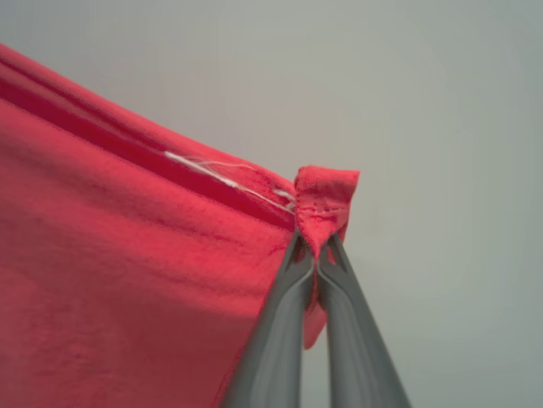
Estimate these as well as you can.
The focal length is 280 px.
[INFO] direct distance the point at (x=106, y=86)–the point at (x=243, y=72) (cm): 14.1
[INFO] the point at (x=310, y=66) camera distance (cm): 23.4
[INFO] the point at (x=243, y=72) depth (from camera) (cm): 24.3
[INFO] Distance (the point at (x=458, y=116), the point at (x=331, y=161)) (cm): 11.3
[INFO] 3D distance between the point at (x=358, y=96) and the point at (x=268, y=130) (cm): 8.4
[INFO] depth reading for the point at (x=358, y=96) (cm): 22.6
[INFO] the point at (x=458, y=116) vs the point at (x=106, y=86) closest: point at (x=458, y=116)
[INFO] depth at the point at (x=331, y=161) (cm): 25.1
